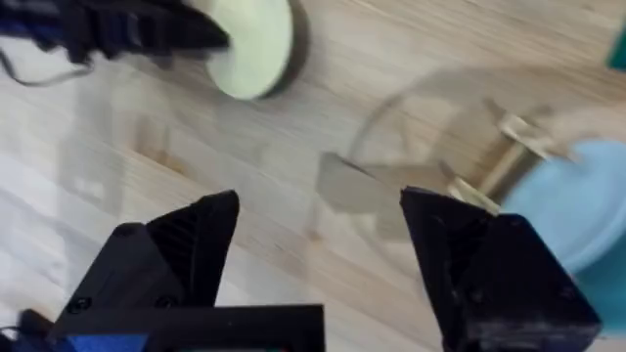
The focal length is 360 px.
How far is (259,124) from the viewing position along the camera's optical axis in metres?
0.374

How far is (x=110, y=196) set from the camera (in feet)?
1.450

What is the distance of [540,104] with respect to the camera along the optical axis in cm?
30.1

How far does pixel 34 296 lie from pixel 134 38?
43.2cm

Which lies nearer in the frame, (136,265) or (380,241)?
(136,265)

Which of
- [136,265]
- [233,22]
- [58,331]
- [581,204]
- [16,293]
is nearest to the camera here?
[58,331]

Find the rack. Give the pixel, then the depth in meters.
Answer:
(509,155), 0.305 meters

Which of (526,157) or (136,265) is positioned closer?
(136,265)

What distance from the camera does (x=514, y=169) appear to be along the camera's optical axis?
30.5cm

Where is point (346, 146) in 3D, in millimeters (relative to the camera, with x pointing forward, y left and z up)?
(351, -29, 24)

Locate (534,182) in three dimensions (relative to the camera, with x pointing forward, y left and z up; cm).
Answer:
(28.7, -17.5, -0.9)

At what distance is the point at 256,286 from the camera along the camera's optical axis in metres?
0.400

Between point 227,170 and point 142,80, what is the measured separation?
14.4cm

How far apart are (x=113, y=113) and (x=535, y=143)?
1.447 feet

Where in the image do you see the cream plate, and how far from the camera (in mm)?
(252, 44), 354 mm

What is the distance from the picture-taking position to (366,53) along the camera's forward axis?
33.4cm

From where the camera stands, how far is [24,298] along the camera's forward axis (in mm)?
511

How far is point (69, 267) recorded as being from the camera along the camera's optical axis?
47.8cm

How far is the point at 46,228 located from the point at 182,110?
0.272m
